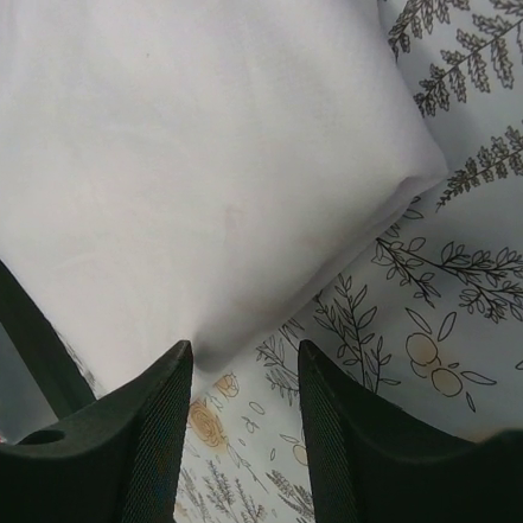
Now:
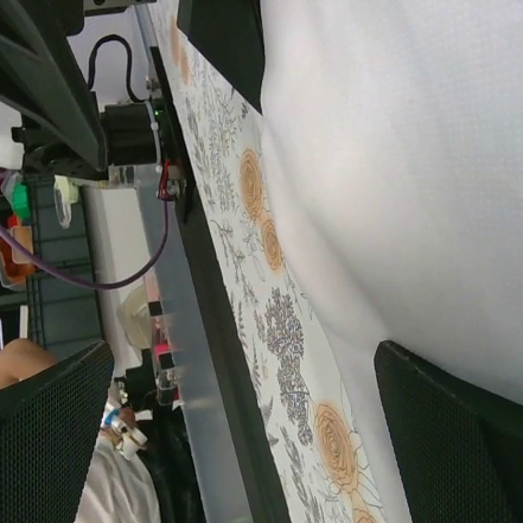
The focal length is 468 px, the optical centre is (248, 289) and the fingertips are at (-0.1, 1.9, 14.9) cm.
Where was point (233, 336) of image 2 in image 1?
[46, 334]
